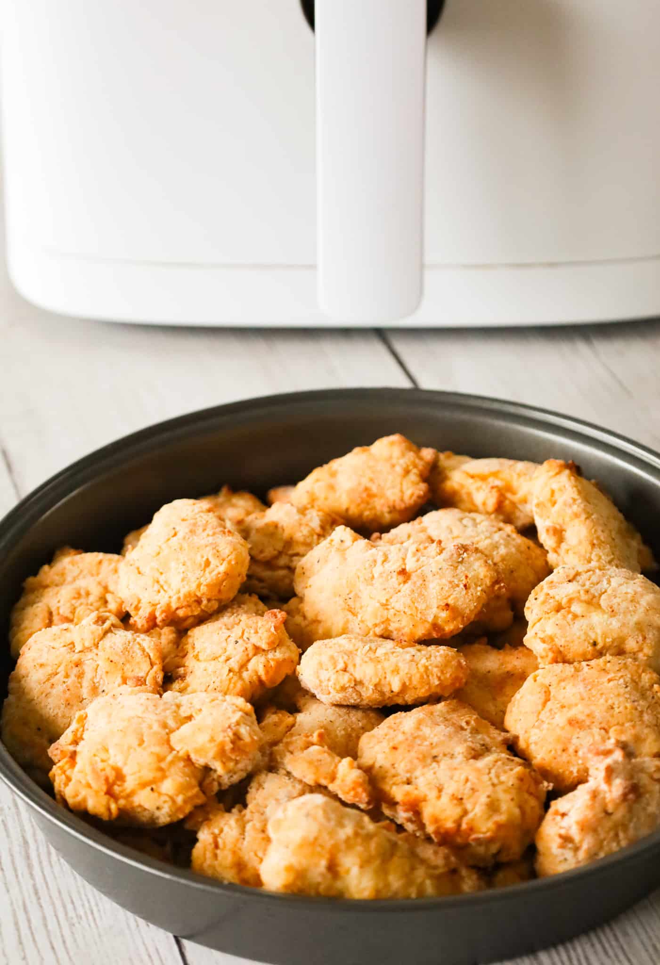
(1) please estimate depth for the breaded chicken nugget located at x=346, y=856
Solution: about 52.4 cm
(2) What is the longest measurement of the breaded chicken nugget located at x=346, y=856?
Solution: about 5.8 cm
